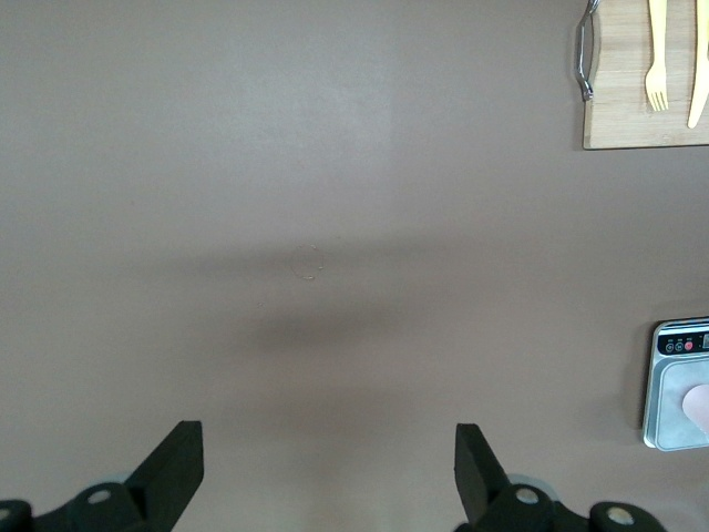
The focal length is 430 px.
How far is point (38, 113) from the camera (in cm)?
48.2
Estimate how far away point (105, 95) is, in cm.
48.5
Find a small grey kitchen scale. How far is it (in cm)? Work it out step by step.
Position in the image: (676, 426)
Endpoints: (675, 320), (675, 449)
Apparent size = 449 - 320 = 129 px
Actual size ~ 19.6 cm
Depth = focal length * actual size / apparent size = 430 * 19.6 / 129 = 65.3 cm
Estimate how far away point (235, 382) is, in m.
0.580
